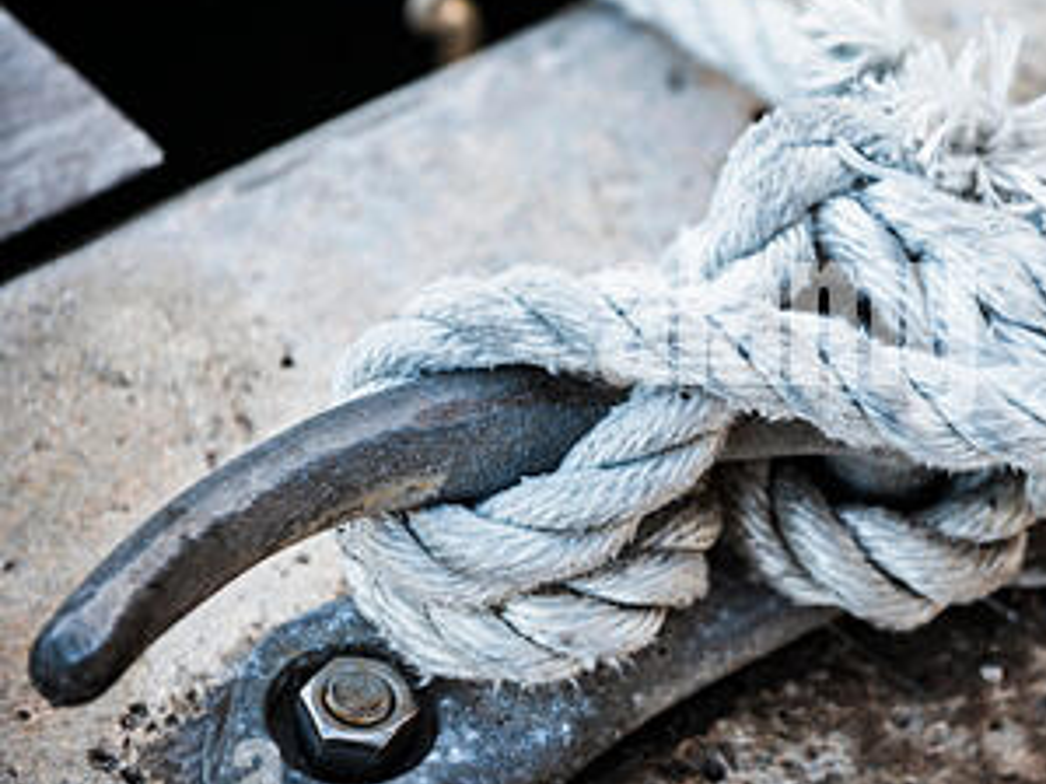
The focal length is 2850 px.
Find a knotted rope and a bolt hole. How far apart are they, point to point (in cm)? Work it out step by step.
Knotted rope: at (865, 372), depth ≈ 62.6 cm
Bolt hole: at (292, 726), depth ≈ 67.3 cm
Offset across the image ≈ 15.8 cm
Depth offset = 67.3 - 62.6 = 4.7 cm
Total distance = √(offset across the image² + depth offset²) = √(15.8² + 4.7²) = 16.5 cm
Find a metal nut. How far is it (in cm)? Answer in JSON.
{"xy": [355, 715], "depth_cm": 66.4}
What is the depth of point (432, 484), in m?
0.626
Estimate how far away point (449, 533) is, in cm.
63.6
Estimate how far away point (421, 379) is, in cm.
62.9
